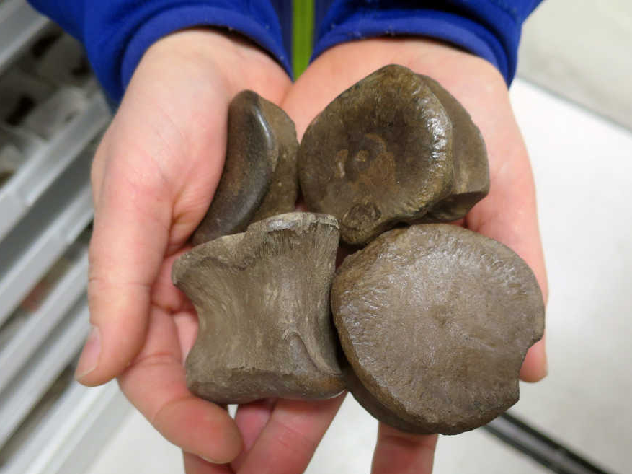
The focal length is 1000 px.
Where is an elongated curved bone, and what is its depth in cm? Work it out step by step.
Position in the image: (253, 168)
Edge pixels: (233, 233), (273, 103)
Apparent span = sqrt((273 - 233)^2 + (233 - 103)^2) = 136 px
True span ≈ 5.3 cm
Depth = focal length * true span / apparent span = 1000 * 5.3 / 136 = 39.0 cm
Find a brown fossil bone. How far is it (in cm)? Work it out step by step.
Position in the image: (435, 326)
Edge pixels: (424, 225), (448, 433)
Apparent span = sqrt((448 - 424)^2 + (433 - 225)^2) = 209 px
True span ≈ 7.4 cm
Depth = focal length * true span / apparent span = 1000 * 7.4 / 209 = 35.4 cm
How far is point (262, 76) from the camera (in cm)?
44.7
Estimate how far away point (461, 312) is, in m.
0.354
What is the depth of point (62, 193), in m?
0.471
